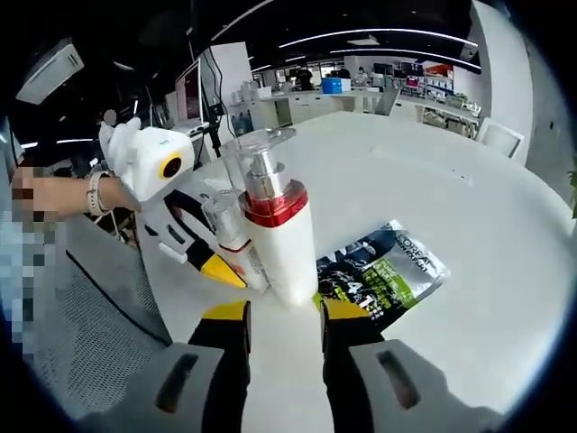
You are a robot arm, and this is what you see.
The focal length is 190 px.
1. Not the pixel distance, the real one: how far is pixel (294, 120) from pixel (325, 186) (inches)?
about 118.2 inches
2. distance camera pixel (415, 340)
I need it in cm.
about 12.2 centimeters
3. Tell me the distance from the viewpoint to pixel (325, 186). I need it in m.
about 0.356 meters
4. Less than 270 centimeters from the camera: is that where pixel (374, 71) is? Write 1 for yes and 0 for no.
0
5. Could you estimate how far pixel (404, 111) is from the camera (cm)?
about 158.4 centimeters
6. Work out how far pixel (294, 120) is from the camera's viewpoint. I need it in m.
about 2.920 meters
